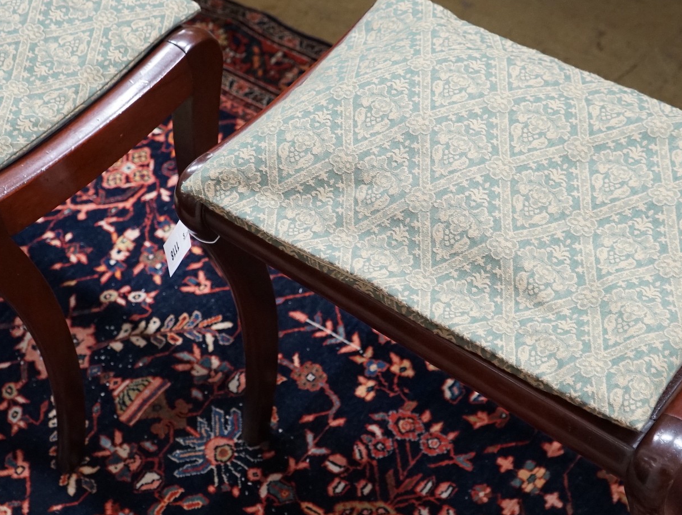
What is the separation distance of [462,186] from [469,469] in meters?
0.56

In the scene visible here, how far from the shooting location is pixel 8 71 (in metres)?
1.36

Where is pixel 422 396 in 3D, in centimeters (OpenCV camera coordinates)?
(12, 21, 165)

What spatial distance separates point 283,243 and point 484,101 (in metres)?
0.30

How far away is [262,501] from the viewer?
1547 mm

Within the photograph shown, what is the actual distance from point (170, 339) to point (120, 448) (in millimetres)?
210

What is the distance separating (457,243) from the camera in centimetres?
114

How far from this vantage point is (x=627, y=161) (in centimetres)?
120

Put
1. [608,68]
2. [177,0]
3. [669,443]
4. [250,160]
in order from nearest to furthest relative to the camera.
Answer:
[669,443] → [250,160] → [177,0] → [608,68]

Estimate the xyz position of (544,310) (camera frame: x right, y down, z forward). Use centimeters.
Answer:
(20, 5, 109)

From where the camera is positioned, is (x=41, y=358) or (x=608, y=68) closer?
(x=41, y=358)

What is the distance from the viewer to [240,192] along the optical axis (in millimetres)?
1204

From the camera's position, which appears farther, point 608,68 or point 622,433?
point 608,68

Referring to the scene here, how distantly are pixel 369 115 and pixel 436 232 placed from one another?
7.0 inches

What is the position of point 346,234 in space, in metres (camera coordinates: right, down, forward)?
(0.01, -0.02, 1.16)

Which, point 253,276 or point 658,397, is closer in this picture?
point 658,397

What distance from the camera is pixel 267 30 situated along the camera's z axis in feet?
7.18

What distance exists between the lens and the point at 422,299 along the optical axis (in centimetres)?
110

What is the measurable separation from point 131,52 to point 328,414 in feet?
2.03

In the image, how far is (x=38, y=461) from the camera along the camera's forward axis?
160 cm

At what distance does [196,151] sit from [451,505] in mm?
630

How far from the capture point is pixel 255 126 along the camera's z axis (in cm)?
125

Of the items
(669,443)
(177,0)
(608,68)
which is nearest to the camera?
(669,443)
